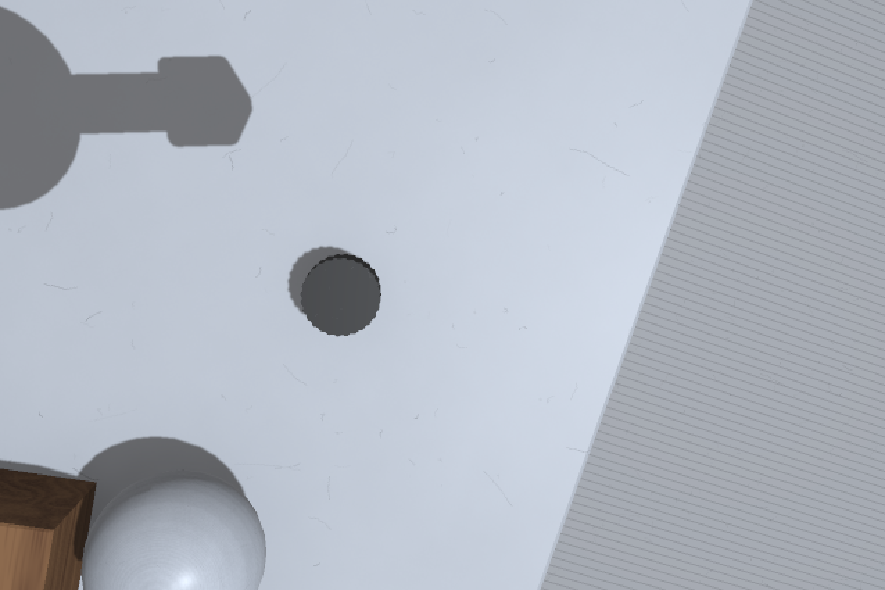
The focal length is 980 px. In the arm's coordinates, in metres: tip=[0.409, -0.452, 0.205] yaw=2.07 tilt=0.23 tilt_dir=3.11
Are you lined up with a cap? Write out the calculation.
Cap: pixel (341, 295)
Spot straight below the gripper: (404, 264)
Offset right in the image ≈ -0.025 m
Offset up in the image ≈ -0.010 m
Image right, in the arm's axes = (cos(yaw), sin(yaw)) = (cos(2.07), sin(2.07)) = (-0.479, 0.878)
Image up, in the arm's axes = (-sin(yaw), cos(yaw)) = (-0.878, -0.479)
Move = offset right × image right + offset up × image up = -0.025 × (-0.479, 0.878) + (-0.010) × (-0.878, -0.479) = (0.021, -0.017) m
Target = tip + move = (0.409, -0.452) + (0.021, -0.017) = (0.430, -0.469) m
Distance to move = √(0.021² + (-0.017)²) = 0.027 m
Lined up (within 0.02 m)? 0.027 ≥ 0.02, so no
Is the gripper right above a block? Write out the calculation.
Block: pixel (18, 528)
Spot straight below the gripper: (404, 264)
Offset right in the image ≈ -0.138 m
Offset up in the image ≈ -0.085 m
Image right, in the arm's axes = (cos(yaw), sin(yaw)) = (cos(2.07), sin(2.07)) = (-0.479, 0.878)
Image up, in the arm's axes = (-sin(yaw), cos(yaw)) = (-0.878, -0.479)
Move = offset right × image right + offset up × image up = -0.138 × (-0.479, 0.878) + (-0.085) × (-0.878, -0.479) = (0.141, -0.080) m
Target = tip + move = (0.409, -0.452) + (0.141, -0.080) = (0.550, -0.532) m
Distance to move = √(0.141² + (-0.080)²) = 0.162 m
Lined up (within 0.02 m)? 0.162 ≥ 0.02, so no
